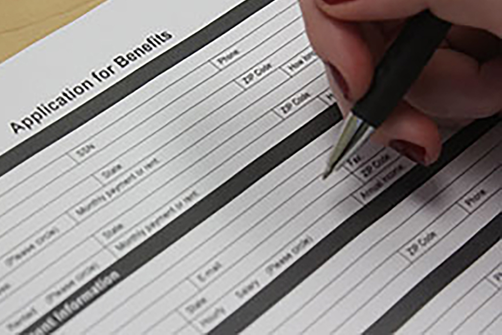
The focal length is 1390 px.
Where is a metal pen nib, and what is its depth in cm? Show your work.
Location: (347, 142)
Edge pixels: (323, 179), (362, 120)
Apparent span = √((362 - 323)² + (179 - 120)²) = 71 px
Actual span ≈ 1.8 cm
Distance = focal length × actual span / apparent span = 1390 × 1.8 / 71 = 35.2 cm
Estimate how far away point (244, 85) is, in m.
0.39
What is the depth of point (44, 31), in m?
0.40
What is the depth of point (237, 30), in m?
0.40
